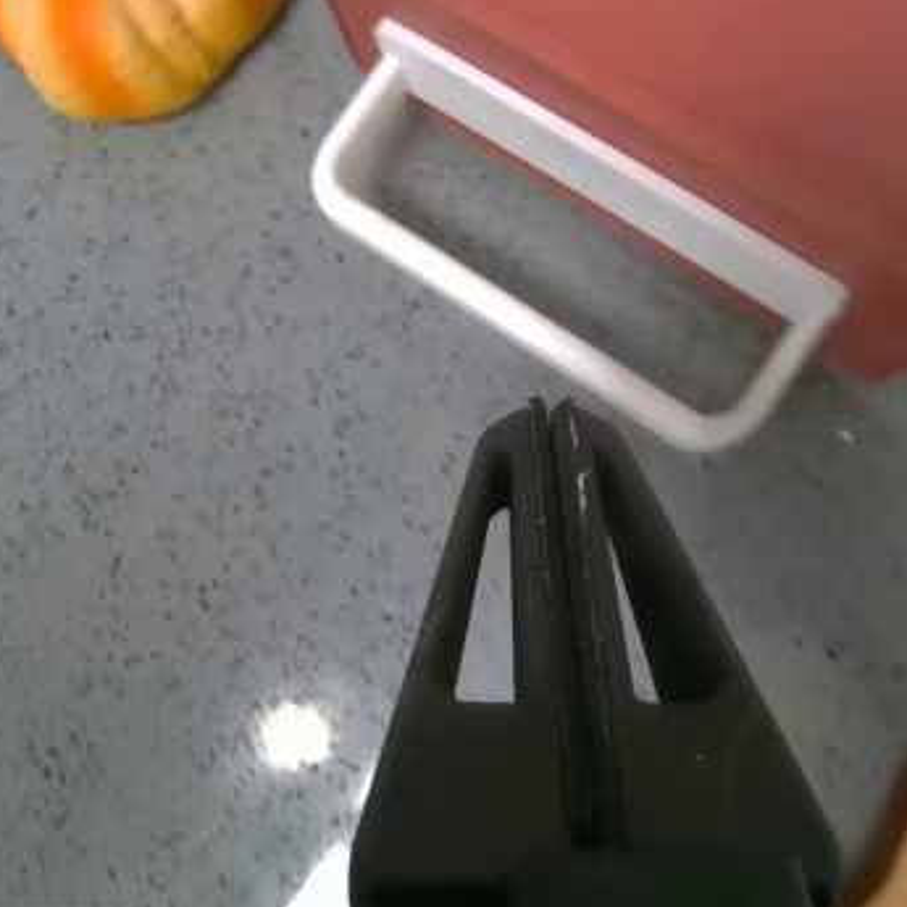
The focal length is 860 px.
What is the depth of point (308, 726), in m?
0.275
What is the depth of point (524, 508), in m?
0.103
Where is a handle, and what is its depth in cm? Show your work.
Pixel: (658, 209)
Opposite edges: (344, 111), (788, 383)
Apparent span = √((788 - 344)² + (383 - 111)²) = 521 px
Real span ≈ 14.8 cm
Distance from the camera = focal length × real span / apparent span = 860 × 14.8 / 521 = 24.4 cm
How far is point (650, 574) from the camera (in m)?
0.098
